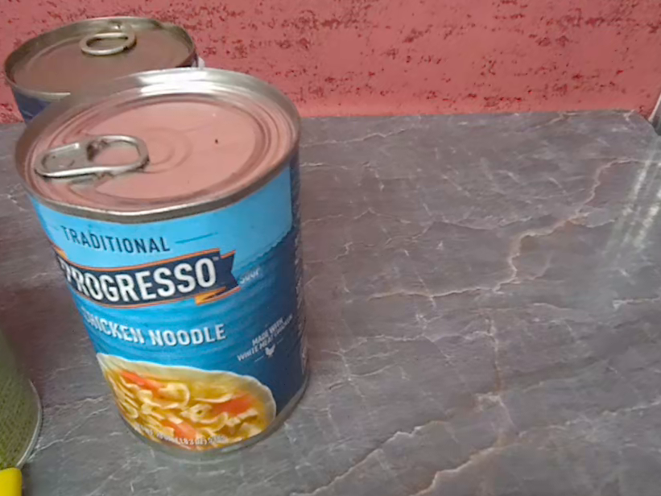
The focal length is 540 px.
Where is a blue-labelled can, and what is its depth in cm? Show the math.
Location: (160, 159)
Endpoints: (75, 304), (297, 211)
Span in the image = sqrt((297 - 75)**2 + (304 - 211)**2) = 241 px
Real span ~ 7.5 cm
Distance = focal length * real span / span in the image = 540 * 7.5 / 241 = 16.8 cm
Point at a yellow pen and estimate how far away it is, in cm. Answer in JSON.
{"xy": [5, 485], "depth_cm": 19.9}
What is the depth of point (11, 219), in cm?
32.6
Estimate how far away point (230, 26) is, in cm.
40.3
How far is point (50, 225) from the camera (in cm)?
15.4
